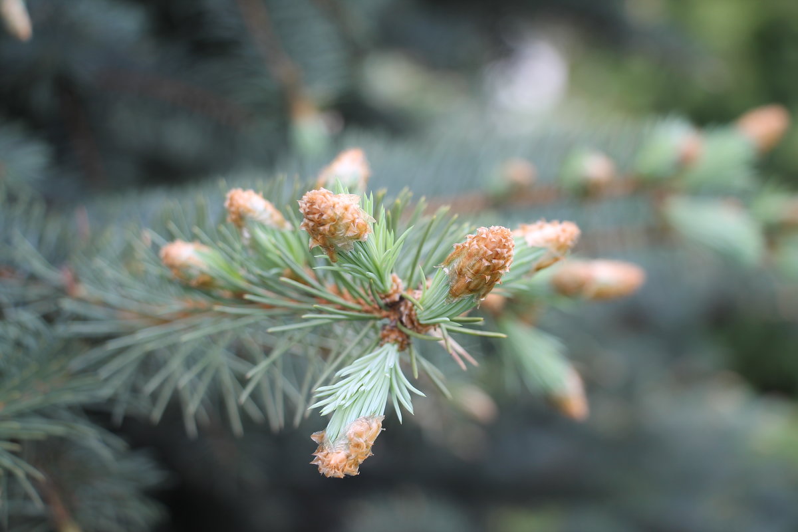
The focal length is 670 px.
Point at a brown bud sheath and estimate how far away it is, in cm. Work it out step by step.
Pixel: (598, 279)
Edges: (551, 280), (645, 278)
Size in the image = sqrt((645 - 551)^2 + (280 - 278)^2) = 94 px
Physical size: about 1.9 cm
Depth = focal length * physical size / size in the image = 670 * 1.9 / 94 = 13.5 cm
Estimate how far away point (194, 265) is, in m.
0.117
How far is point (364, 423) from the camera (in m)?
0.096
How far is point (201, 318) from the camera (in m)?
0.131
